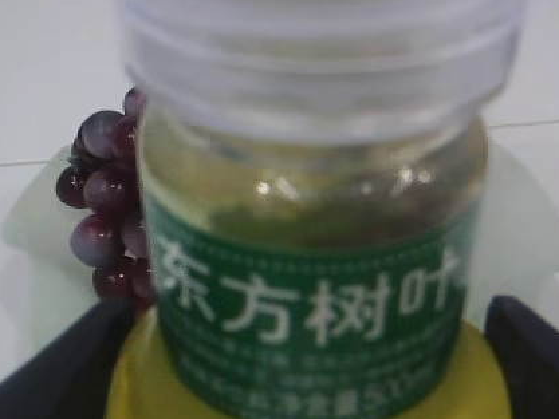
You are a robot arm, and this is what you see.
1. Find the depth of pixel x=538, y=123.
Roughly 44.1 centimeters.
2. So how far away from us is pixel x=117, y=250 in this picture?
Roughly 23.8 centimeters.
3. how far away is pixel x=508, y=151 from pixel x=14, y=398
Roughly 37.5 centimeters.
